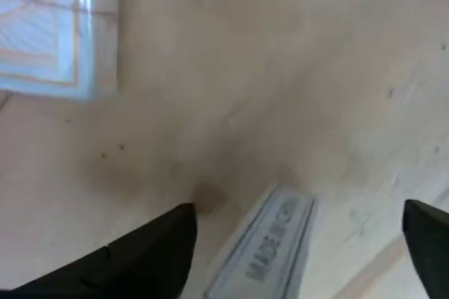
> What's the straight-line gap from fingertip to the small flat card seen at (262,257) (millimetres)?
32
